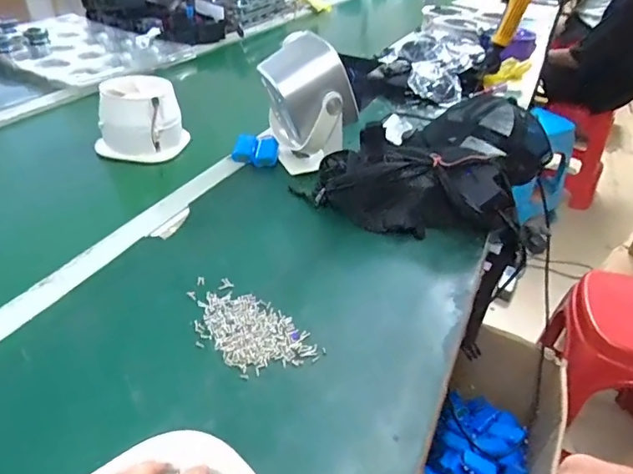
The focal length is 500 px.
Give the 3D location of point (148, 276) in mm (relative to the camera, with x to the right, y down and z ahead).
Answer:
(-190, 45, 562)

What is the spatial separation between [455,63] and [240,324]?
86.8cm

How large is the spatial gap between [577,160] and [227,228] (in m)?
1.930

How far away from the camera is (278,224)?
0.672 m

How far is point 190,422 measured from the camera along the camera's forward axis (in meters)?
0.419

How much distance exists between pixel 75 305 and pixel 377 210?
0.389 meters

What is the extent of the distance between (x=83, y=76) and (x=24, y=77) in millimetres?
122

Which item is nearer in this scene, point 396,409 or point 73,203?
point 396,409

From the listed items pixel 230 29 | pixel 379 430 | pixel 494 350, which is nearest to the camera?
pixel 379 430

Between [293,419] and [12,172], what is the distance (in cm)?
88.4

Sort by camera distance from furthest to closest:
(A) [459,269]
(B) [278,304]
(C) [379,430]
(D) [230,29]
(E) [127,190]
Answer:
(D) [230,29]
(E) [127,190]
(A) [459,269]
(B) [278,304]
(C) [379,430]

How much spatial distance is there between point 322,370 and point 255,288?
0.443ft

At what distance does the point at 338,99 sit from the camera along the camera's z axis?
0.730m

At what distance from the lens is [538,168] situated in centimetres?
85.4

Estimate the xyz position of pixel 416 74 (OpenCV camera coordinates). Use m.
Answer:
(0.214, -0.348, 1.069)

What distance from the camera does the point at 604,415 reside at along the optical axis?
139.5 cm

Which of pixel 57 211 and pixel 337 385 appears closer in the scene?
pixel 337 385

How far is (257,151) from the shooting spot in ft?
2.713

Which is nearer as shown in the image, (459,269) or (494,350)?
(459,269)

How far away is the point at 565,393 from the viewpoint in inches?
36.46

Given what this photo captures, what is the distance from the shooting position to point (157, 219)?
25.88 inches

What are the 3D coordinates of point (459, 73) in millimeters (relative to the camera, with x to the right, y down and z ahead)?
(321, -367, 1116)

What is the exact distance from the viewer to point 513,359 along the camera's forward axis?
103.3cm
